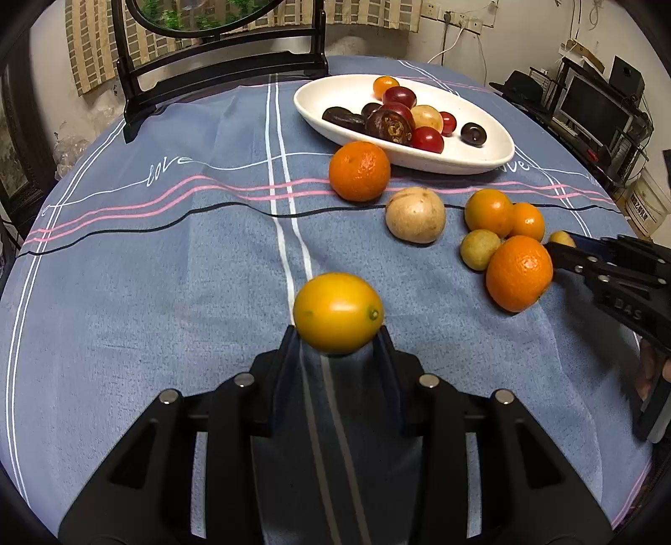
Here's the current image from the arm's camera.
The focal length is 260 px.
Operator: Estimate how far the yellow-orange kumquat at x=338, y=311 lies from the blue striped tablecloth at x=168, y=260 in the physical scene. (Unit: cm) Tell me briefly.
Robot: Around 12.6 cm, point to point.
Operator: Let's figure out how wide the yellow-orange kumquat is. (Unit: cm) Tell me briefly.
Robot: It measures about 3.7 cm.
